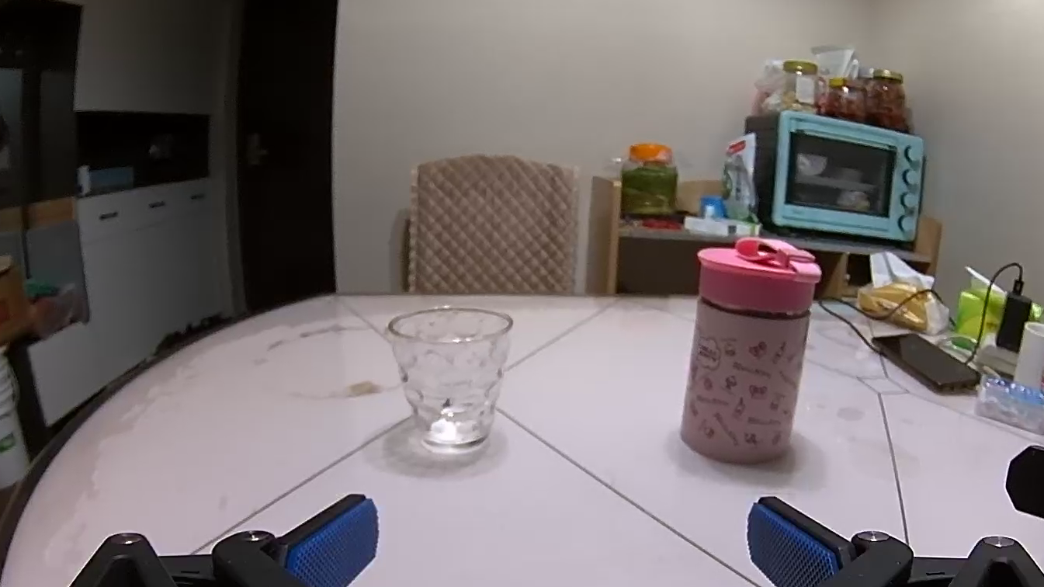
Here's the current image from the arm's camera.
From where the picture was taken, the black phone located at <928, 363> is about 0.576 m away.
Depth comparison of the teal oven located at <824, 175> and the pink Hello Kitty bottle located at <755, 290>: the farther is the teal oven.
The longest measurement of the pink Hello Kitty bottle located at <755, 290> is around 0.163 m.
